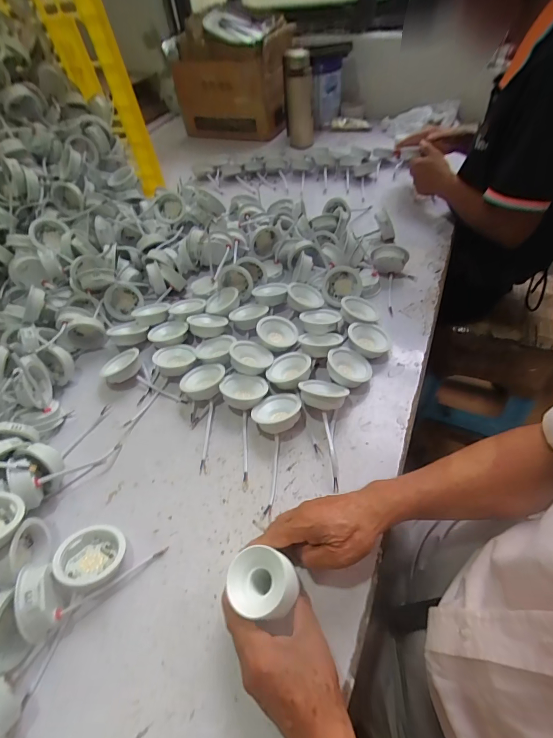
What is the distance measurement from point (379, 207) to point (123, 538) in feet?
2.972

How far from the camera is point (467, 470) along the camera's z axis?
14.08 inches

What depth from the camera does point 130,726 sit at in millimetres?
330

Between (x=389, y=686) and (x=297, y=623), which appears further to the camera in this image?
(x=389, y=686)

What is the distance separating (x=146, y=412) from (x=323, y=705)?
0.414 metres

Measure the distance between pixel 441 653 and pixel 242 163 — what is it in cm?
119.9

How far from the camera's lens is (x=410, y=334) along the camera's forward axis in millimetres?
593

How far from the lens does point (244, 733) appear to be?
0.321 meters

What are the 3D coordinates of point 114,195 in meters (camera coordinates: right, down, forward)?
(-0.387, -0.413, 0.843)

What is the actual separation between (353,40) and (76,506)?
4.421 feet

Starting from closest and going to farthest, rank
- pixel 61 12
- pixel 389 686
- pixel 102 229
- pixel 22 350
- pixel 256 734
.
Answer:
pixel 256 734, pixel 389 686, pixel 22 350, pixel 102 229, pixel 61 12

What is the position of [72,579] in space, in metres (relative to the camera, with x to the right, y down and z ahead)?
(-0.220, 0.226, 0.381)

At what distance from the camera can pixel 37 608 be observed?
34.6cm

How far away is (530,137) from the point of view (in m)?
0.601

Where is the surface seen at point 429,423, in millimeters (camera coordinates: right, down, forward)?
(509, 181, 1173)

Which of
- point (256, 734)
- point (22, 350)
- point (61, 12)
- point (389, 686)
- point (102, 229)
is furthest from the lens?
point (61, 12)

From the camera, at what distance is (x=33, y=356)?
55.7 cm

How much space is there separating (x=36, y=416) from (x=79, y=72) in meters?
0.894

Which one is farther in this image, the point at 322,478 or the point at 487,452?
the point at 322,478

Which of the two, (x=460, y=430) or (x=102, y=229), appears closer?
(x=102, y=229)

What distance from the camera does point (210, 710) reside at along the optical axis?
0.332 metres

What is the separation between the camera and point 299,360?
558mm

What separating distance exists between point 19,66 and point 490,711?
1.349m
